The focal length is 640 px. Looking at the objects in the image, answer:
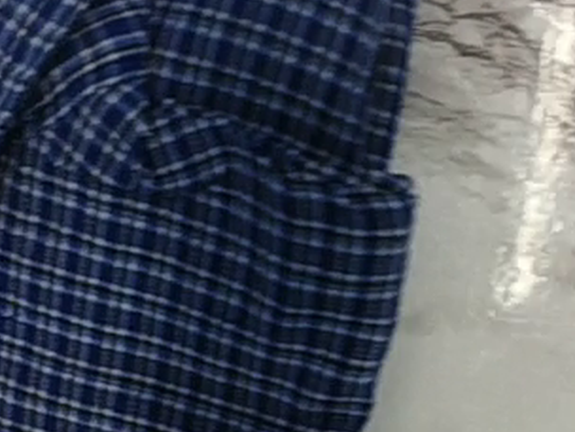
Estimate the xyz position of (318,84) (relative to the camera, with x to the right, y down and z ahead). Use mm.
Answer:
(6, -24, 115)

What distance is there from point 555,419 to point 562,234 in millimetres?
41

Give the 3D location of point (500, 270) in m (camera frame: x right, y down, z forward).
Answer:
(0.044, 0.011, 0.128)

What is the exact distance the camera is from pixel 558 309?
0.411 feet

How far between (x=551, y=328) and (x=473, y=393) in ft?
0.071

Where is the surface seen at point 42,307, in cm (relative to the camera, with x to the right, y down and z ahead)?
(-4.9, 1.8, 12.0)

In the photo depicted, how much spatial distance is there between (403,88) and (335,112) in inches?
0.86

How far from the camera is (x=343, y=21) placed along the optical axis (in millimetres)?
114

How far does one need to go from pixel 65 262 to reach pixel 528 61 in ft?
0.340

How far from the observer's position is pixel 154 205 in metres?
0.116

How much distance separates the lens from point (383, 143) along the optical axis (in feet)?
0.411

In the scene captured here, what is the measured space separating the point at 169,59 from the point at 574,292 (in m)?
0.095

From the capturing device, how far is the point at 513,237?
0.418 feet

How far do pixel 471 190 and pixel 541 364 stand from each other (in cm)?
4.0

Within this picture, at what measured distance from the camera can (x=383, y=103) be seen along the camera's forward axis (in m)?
0.124

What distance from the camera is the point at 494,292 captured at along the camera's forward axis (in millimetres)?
128

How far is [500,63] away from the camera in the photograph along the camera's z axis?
12.8 cm

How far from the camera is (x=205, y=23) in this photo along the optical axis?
115 mm
